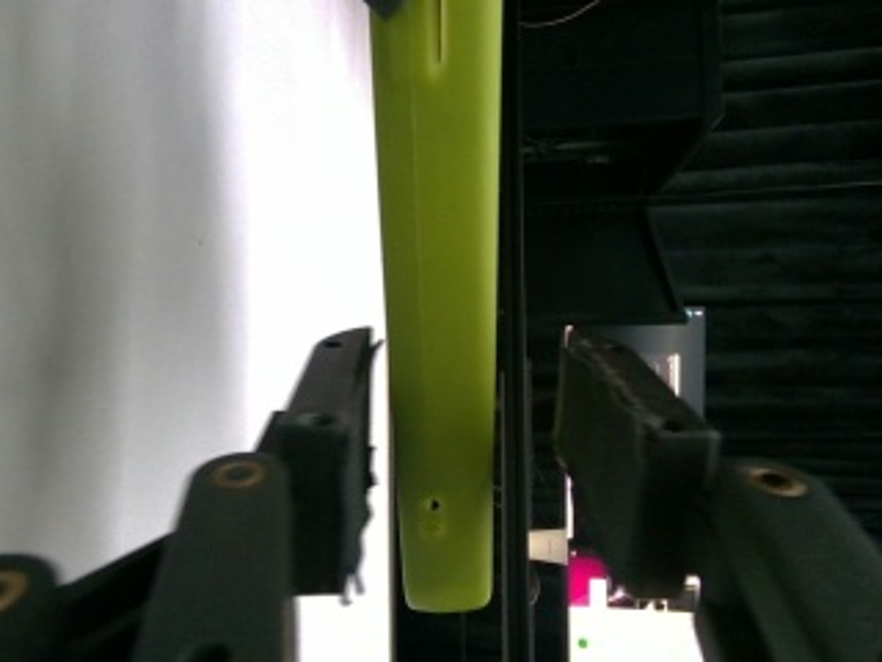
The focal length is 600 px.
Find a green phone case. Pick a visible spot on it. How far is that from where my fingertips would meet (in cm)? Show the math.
Where the fingertips would meet: pixel (455, 366), depth: about 11.2 cm
Green phone case: pixel (439, 39), depth: about 7.8 cm
Ahead = object depth - fingertip depth = 7.8 - 11.2 = -3.4 cm
Right of the fingertips: about -0.5 cm
Down from the fingertips: about -4.4 cm
Total distance = sqrt(ahead^2 + right^2 + down^2) = sqrt((-3.4)^2 + (-0.5)^2 + (-4.4)^2) = 5.6 cm
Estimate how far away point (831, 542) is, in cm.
6.0
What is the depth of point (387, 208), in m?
0.086
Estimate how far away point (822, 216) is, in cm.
175.4
